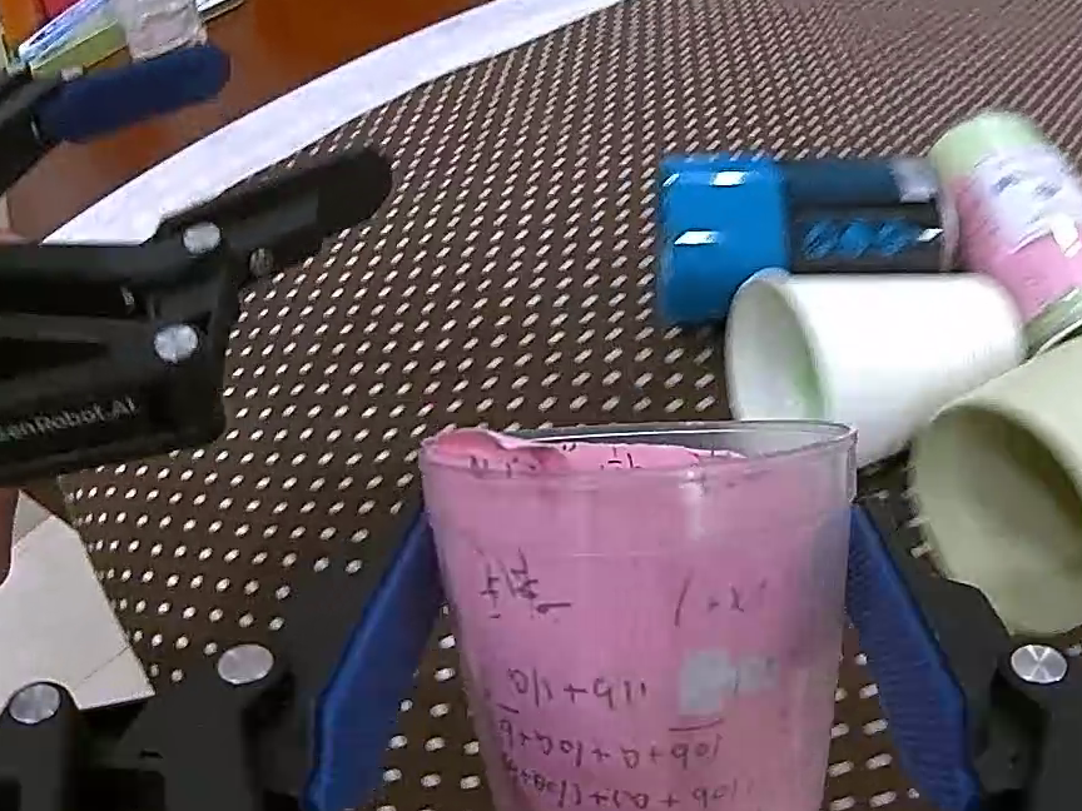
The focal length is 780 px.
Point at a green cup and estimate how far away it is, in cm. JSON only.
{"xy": [1046, 482], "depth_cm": 24.3}
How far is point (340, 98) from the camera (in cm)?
46.1
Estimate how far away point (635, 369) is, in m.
0.29
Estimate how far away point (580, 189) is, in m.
0.38
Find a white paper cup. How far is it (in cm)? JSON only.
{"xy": [864, 352], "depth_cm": 21.8}
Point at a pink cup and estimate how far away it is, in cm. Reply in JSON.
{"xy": [649, 588], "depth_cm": 8.4}
